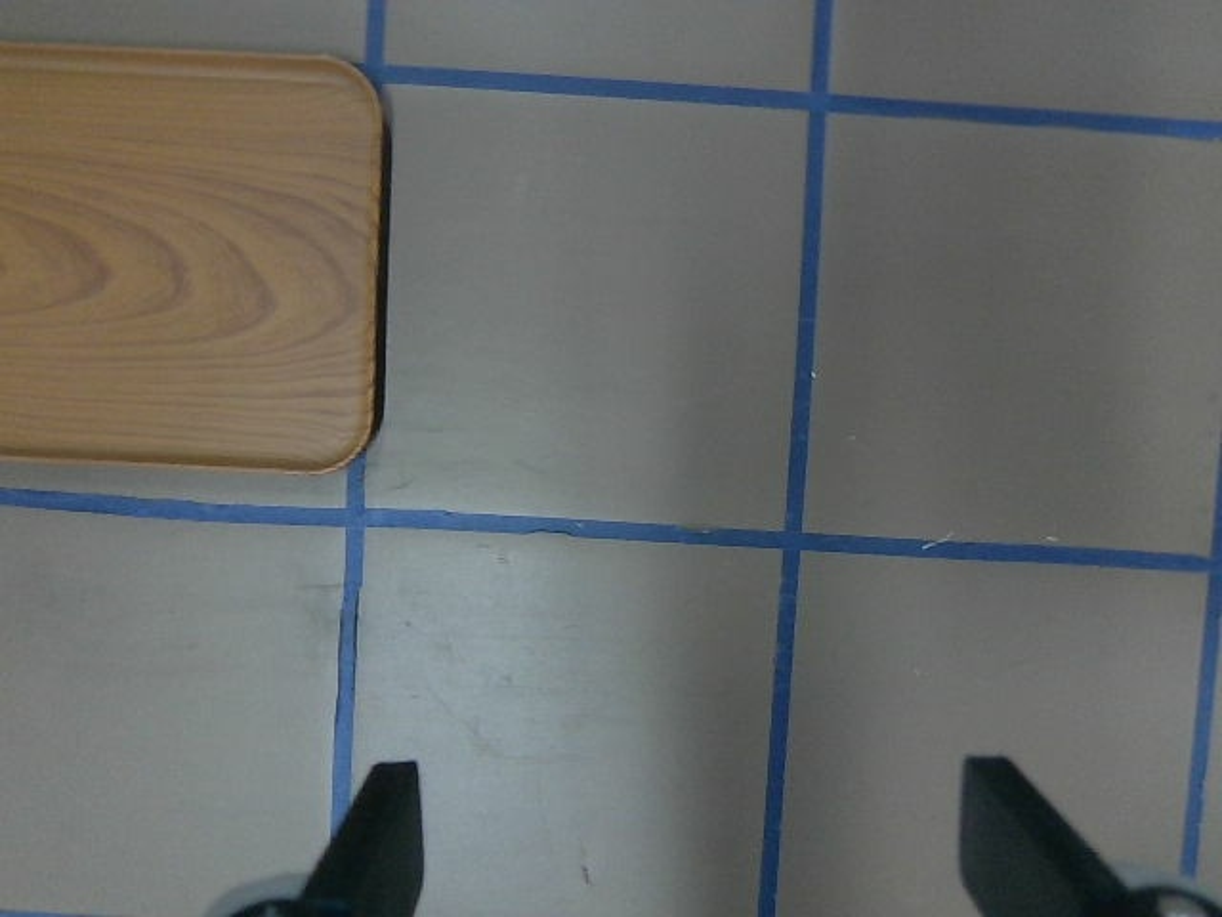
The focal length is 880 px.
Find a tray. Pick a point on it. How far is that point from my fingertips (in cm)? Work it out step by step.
Where the fingertips would meet: at (684, 778), depth ≈ 16.0 cm
Tray: at (193, 191), depth ≈ 47.6 cm
Ahead = object depth − fingertip depth = 47.6 − 16.0 = 31.6 cm
Right of the fingertips ≈ -24.1 cm
Down from the fingertips ≈ -20.1 cm
Distance = √(ahead² + right² + down²) = √(31.6² + (-24.1)² + (-20.1)²) = 44.5 cm
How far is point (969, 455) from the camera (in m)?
0.492
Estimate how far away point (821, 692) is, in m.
0.496
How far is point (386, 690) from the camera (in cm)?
49.1
